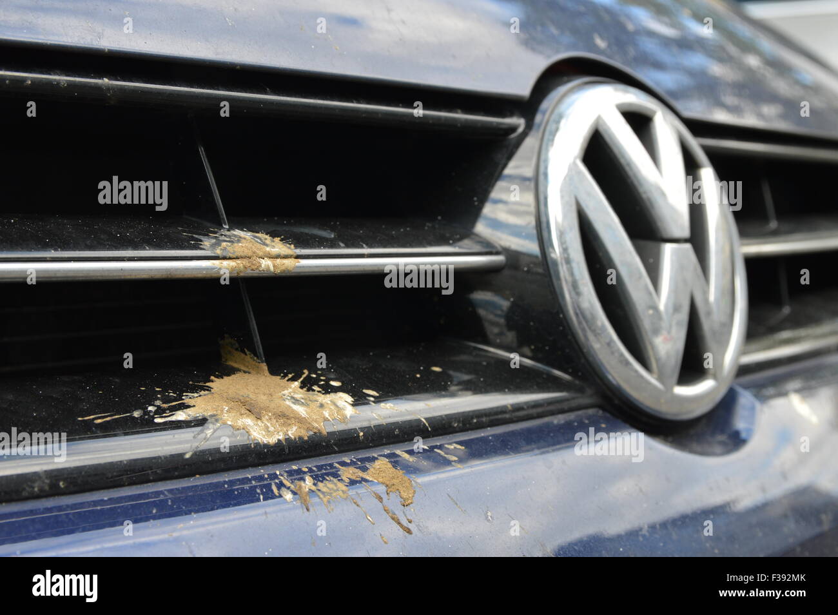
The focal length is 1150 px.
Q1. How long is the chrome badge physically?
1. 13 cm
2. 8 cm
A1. 1

